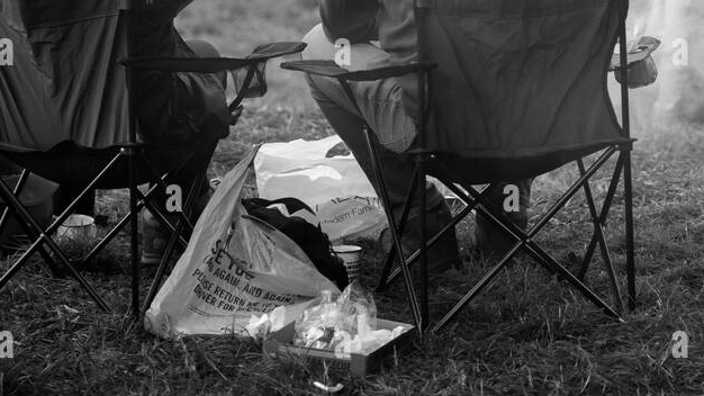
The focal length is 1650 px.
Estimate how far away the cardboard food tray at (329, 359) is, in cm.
379.5
